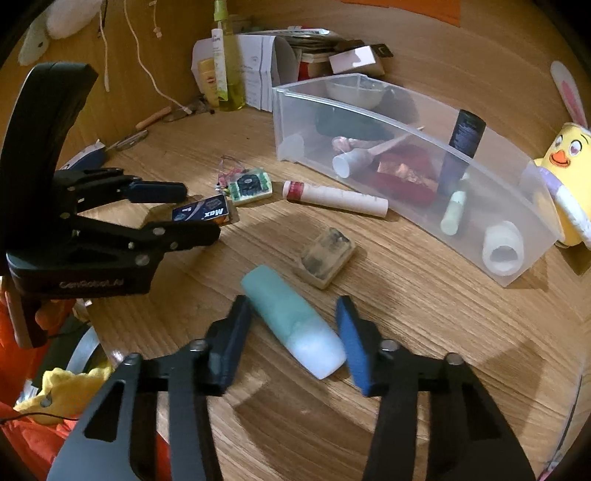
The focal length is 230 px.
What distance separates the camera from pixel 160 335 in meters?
0.115

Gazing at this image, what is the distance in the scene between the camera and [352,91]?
24.4 cm

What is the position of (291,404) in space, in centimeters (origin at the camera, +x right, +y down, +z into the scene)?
(0.0, 8.0, 9.5)

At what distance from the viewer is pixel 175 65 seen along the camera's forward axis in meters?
0.307

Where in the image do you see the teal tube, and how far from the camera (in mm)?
(292, 322), 110 mm

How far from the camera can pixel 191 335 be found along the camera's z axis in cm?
11.7

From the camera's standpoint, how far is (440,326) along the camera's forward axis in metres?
0.115

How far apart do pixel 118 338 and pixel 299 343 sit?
12.1cm

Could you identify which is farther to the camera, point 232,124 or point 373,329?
point 232,124

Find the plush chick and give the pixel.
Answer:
[565, 178]

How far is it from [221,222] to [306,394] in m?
0.132

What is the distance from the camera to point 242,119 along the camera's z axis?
308mm

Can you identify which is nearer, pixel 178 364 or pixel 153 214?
pixel 178 364

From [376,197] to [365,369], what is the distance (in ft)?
0.439

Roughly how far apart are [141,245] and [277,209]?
108mm

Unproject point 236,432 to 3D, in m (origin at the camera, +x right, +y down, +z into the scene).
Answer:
(-0.028, 0.094, 0.084)

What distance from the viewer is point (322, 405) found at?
0.094 meters

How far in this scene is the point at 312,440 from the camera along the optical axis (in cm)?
8.2

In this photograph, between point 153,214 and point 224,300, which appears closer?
point 224,300
